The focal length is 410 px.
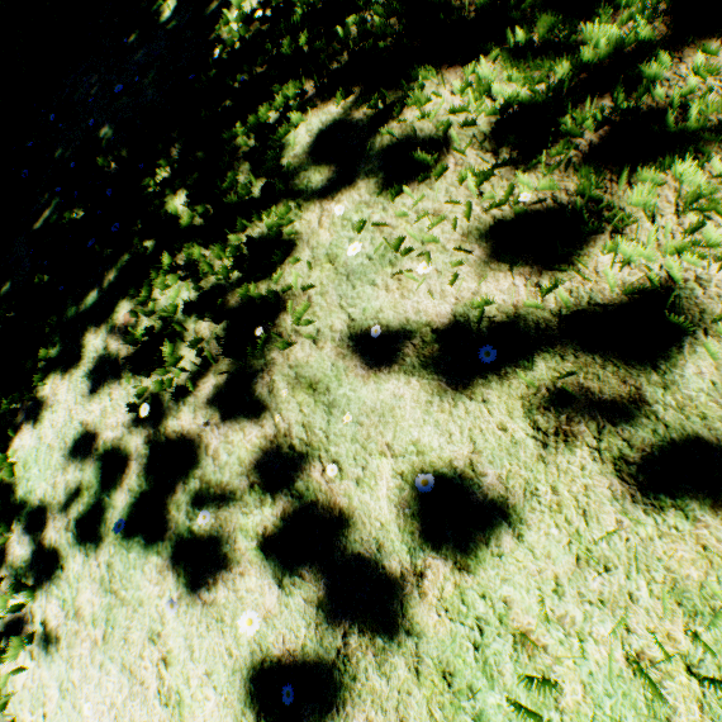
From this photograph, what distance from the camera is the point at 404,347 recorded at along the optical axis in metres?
1.93

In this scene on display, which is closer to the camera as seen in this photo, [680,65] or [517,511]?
[517,511]

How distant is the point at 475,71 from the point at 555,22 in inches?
17.6

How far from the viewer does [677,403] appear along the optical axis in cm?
143

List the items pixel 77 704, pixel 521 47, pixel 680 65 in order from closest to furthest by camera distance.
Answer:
pixel 680 65
pixel 521 47
pixel 77 704

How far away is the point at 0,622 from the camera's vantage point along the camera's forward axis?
9.21 feet

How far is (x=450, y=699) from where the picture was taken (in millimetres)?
1500

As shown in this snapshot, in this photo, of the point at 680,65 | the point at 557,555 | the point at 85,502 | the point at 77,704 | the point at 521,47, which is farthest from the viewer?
the point at 85,502

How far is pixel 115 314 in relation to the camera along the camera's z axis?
3191mm

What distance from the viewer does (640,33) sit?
1762 millimetres

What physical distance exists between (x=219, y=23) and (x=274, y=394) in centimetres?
358

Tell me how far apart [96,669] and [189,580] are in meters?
0.77

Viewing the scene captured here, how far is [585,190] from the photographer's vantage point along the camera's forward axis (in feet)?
5.66

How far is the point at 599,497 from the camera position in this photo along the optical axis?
4.79ft

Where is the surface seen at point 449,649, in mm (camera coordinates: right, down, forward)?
(335, 1082, 1546)

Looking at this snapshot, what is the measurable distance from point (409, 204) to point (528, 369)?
1074 millimetres

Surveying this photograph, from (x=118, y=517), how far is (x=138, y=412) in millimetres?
634

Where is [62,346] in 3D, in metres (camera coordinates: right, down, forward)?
(-2.45, -0.13, 3.45)

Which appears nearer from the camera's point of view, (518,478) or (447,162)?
(518,478)

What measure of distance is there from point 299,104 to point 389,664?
3142mm

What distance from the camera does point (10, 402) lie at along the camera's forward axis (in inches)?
141

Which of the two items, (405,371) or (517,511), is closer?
(517,511)

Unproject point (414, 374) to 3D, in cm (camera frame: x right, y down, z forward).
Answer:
(25, 6, 188)
